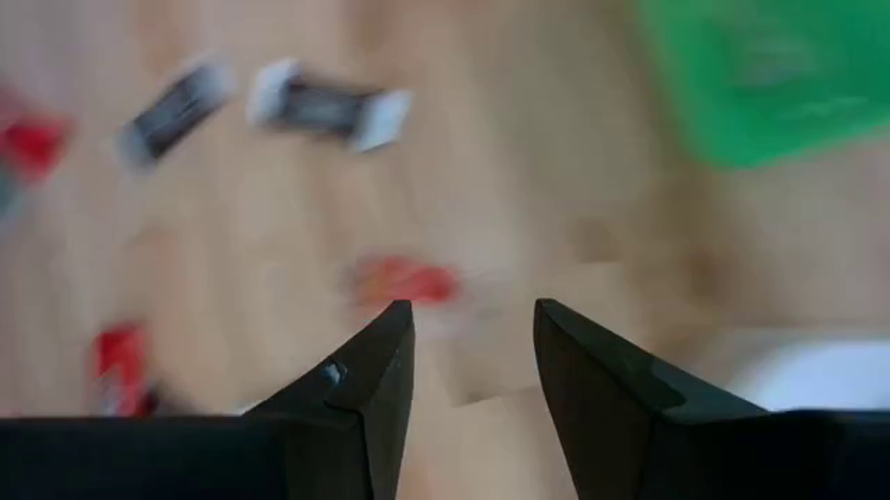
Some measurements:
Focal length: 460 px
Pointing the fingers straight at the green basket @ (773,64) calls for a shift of 122 millimeters right and 61 millimeters up.
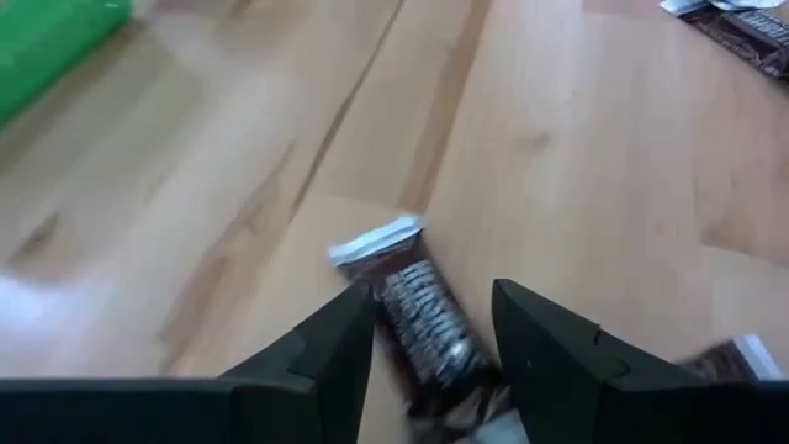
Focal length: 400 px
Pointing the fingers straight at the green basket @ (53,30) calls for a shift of 161 millimeters left and 77 millimeters up.
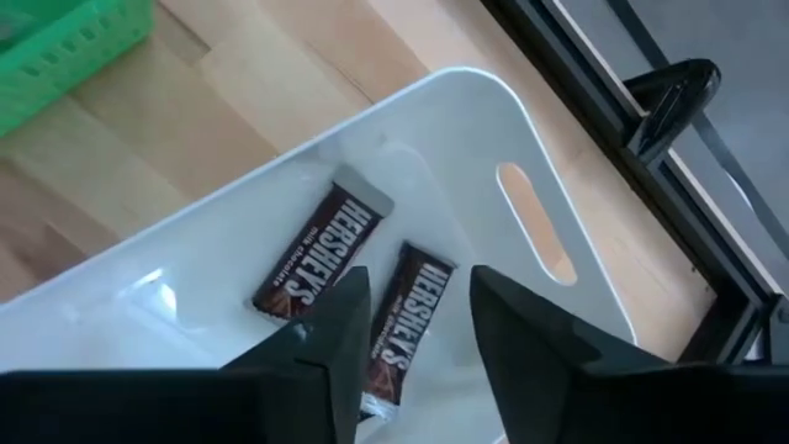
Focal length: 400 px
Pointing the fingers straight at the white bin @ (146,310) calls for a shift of 116 millimeters left and 40 millimeters down.
